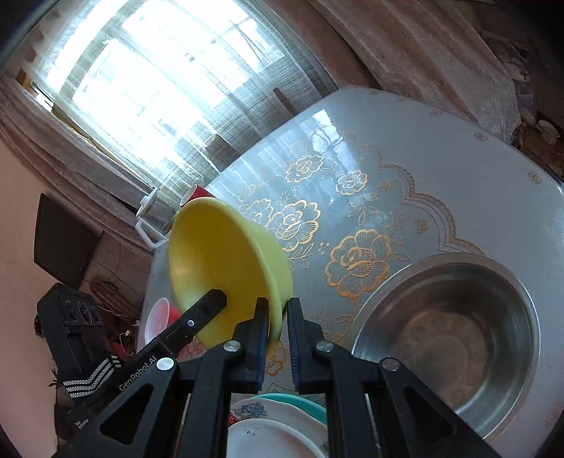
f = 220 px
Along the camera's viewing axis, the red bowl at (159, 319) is 41.5 centimeters out.
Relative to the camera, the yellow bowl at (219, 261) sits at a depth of 15.2 centimeters.
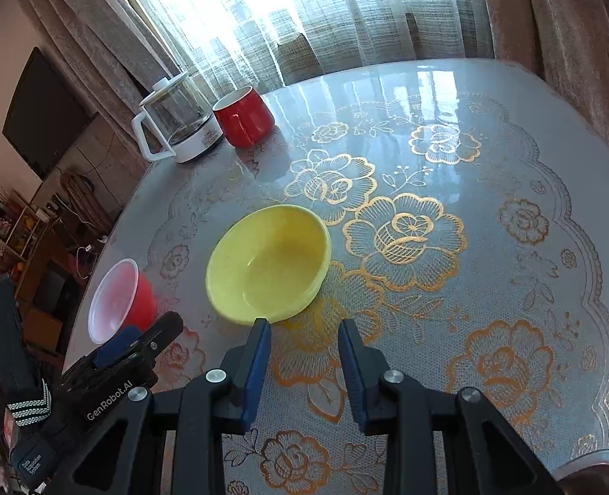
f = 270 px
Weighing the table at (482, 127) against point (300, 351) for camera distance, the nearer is point (300, 351).
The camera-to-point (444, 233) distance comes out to 21.6 centimeters.
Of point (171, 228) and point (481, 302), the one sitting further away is point (171, 228).
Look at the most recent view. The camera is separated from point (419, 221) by 23.2 centimeters.
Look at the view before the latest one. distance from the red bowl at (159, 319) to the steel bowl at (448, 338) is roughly 51.2 centimeters
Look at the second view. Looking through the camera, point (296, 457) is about 15.3 centimeters away.
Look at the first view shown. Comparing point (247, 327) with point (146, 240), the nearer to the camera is point (247, 327).
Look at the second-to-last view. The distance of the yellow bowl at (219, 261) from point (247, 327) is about 7.4 centimeters.
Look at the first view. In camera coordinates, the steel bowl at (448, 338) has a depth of 14.3 centimeters.
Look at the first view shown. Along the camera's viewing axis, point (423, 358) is 14.9 centimeters out.
